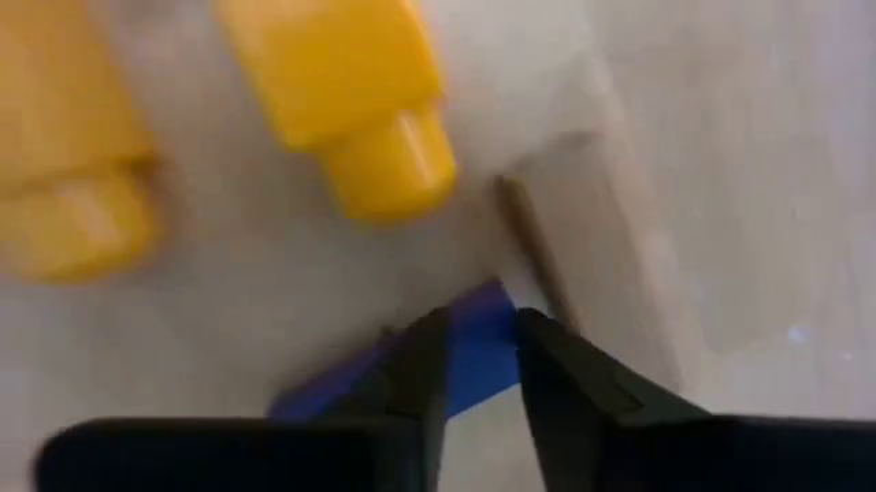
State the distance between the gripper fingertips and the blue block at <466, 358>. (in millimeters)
About 10 mm.

